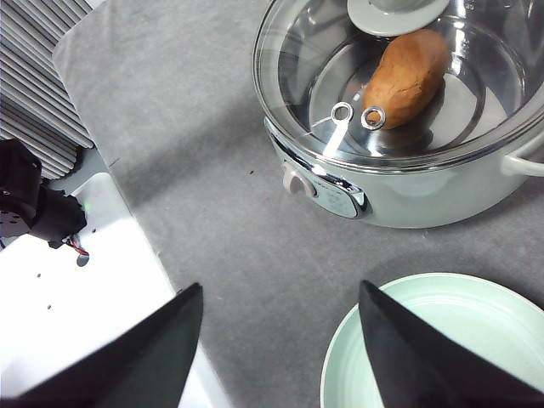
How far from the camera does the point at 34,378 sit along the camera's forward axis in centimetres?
44.8

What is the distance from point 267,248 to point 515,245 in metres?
0.23

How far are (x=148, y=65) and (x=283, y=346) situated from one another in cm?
45.4

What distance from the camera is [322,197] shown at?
1.073 ft

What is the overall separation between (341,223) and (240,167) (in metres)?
0.14

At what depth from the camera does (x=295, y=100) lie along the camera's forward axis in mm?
366

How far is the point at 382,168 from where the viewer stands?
0.26 meters

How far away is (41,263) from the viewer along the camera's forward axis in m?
0.51

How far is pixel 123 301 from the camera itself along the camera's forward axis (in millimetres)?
447

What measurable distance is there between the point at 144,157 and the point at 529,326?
464 mm

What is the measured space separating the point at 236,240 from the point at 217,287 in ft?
0.18

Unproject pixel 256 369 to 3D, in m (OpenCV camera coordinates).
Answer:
(-0.022, 0.160, 0.371)

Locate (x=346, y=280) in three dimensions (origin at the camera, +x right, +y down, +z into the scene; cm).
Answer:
(6.5, 7.5, 37.4)

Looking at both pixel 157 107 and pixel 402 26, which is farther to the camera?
pixel 157 107

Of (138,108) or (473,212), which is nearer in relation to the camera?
(473,212)

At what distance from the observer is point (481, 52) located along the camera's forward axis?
35.3 centimetres

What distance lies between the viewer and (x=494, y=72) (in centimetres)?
34.7

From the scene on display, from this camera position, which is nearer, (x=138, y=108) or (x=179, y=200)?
(x=179, y=200)

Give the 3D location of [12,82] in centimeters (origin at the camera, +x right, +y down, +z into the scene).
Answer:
(-91.7, -41.3, 132.1)

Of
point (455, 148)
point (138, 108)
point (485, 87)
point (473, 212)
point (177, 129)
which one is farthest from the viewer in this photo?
point (138, 108)

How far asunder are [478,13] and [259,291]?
0.33 m

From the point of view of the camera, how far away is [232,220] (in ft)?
1.44

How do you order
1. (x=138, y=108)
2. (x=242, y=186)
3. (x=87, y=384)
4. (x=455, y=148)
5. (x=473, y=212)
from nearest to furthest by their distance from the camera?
(x=87, y=384) → (x=455, y=148) → (x=473, y=212) → (x=242, y=186) → (x=138, y=108)
